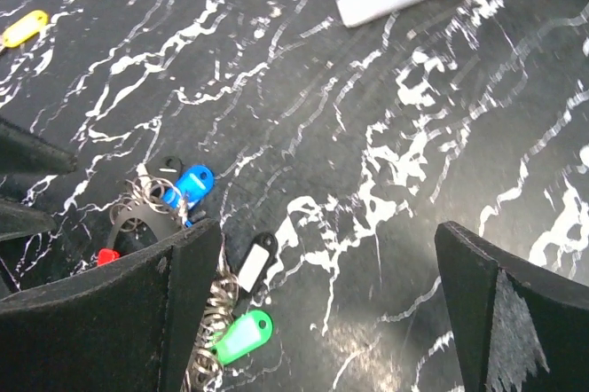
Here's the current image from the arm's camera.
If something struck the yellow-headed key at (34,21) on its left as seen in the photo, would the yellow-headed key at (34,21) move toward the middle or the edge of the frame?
the middle

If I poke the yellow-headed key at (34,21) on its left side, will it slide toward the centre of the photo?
yes

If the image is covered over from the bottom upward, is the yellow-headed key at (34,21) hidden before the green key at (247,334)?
no

